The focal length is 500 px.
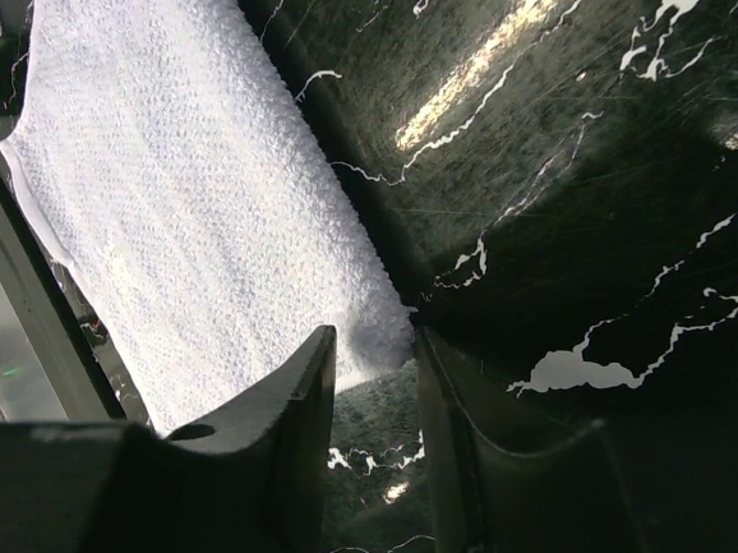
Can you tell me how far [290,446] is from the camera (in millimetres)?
75

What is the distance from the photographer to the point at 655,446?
32 mm

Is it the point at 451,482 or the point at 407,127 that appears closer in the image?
the point at 451,482

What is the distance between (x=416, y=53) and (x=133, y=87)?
14.2 centimetres

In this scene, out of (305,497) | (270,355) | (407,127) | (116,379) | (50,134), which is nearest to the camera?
(305,497)

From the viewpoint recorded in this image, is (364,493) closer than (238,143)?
No

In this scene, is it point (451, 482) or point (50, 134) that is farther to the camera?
point (50, 134)

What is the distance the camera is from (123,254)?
269 mm

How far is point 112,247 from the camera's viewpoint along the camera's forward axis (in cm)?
27.7

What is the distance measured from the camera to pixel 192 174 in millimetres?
202

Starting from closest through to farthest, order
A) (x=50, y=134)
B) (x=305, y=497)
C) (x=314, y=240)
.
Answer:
(x=305, y=497) → (x=314, y=240) → (x=50, y=134)

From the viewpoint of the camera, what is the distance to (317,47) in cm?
15.0

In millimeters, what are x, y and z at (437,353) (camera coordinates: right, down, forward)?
(16, 18, 118)

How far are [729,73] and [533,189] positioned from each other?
0.044 m

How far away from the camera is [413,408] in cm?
17.0

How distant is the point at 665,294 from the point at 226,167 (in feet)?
0.485

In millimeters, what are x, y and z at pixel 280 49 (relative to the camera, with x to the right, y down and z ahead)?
(-29, -73, 160)

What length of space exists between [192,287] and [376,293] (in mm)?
112

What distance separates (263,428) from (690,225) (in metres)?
0.091

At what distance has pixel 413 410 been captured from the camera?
171 mm

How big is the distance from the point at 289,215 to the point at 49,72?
187mm

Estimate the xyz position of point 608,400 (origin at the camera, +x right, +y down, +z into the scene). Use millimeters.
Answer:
(59, 31, 122)

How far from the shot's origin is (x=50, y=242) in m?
0.325
